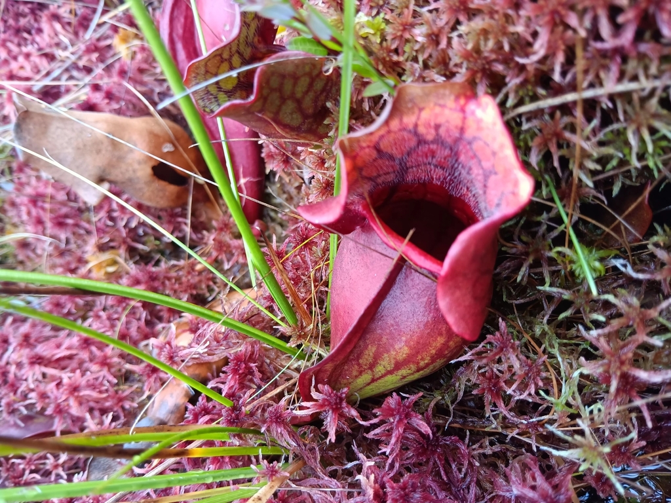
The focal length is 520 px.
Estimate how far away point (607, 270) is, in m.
0.206
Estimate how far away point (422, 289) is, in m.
0.178
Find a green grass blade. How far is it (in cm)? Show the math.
Position in the image: (575, 241)
Edge pixels: (548, 177), (597, 295)
Apparent size = √((597 - 548)² + (295 - 177)²) = 128 px
True size ≈ 4.3 cm
Depth = focal length · true size / apparent size = 520 · 4.3 / 128 = 17.5 cm
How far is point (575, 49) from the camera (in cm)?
16.3
